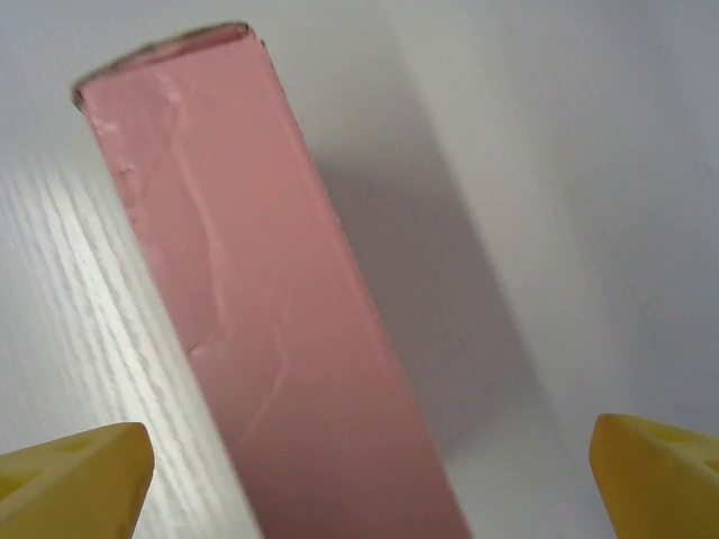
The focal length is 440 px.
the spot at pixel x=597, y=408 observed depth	0.196 m
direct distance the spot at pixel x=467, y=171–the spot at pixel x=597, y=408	0.121 m
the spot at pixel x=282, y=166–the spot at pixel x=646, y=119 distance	0.197 m
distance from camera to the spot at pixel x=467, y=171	0.198 m
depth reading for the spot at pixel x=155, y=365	0.185 m
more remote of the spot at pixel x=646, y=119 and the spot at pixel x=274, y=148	the spot at pixel x=646, y=119
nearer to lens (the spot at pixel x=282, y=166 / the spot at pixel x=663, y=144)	the spot at pixel x=282, y=166
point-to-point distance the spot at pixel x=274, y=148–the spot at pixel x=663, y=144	0.201 m
